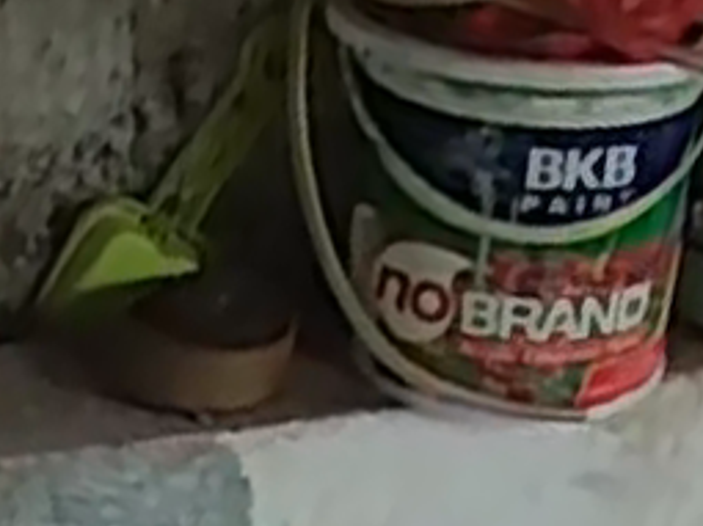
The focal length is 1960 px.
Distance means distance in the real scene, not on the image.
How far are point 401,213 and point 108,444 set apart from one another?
190 millimetres

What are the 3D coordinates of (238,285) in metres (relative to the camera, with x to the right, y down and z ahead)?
(-0.062, 0.012, 1.073)

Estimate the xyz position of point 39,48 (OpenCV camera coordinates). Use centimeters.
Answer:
(-16.4, -11.4, 102.4)

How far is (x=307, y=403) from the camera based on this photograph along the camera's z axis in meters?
1.058

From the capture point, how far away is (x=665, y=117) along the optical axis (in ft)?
3.155

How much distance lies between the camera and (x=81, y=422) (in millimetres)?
1007

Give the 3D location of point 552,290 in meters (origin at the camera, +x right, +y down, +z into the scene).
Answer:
(0.100, 0.014, 0.999)

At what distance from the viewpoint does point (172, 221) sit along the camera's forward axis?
109.8 centimetres

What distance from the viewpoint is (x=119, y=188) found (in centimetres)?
107.9

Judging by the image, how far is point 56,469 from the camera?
97.7cm

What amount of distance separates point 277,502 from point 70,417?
119 millimetres

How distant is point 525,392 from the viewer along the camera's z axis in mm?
1025

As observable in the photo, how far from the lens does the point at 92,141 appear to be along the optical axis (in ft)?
3.493

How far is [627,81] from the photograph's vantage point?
3.077ft

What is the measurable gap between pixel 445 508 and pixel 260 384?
131 millimetres
